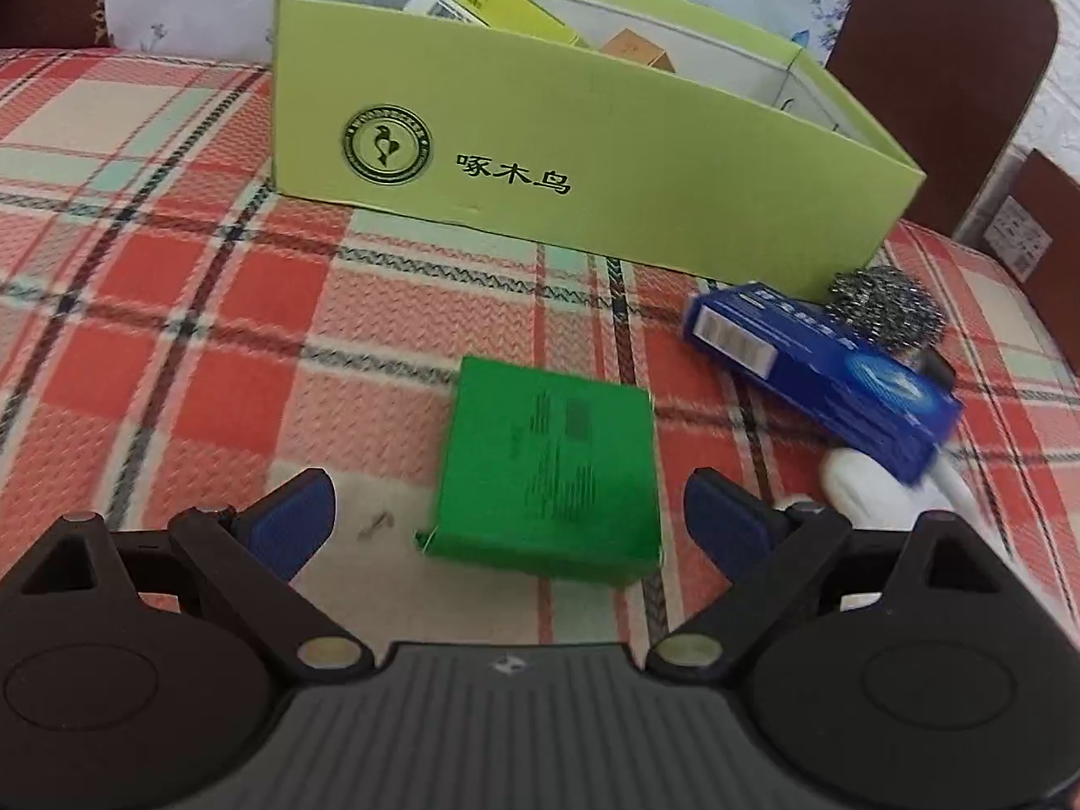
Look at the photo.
Q: Tell me if the green box @ (549,477) would slide into a 8.1 centimeters opening without touching the sides. Reply YES or NO.
A: YES
